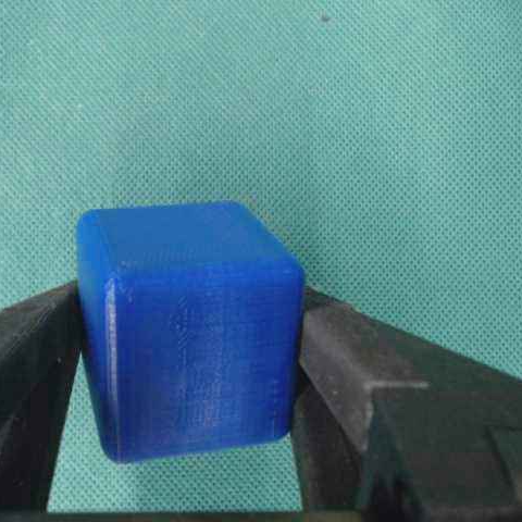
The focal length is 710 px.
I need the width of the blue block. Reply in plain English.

The blue block is roughly 40 mm across.

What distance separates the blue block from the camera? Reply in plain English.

The distance between the lens and the blue block is 127 mm.

